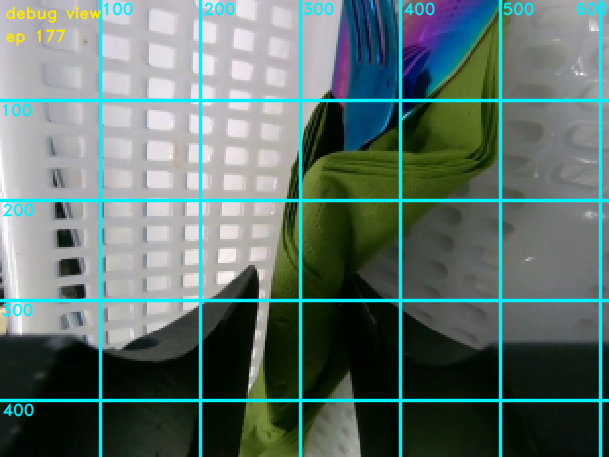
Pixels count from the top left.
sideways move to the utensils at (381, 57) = 1 inch right
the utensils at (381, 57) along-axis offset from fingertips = 1 inch
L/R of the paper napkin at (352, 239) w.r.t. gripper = right
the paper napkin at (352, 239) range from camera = 5 inches
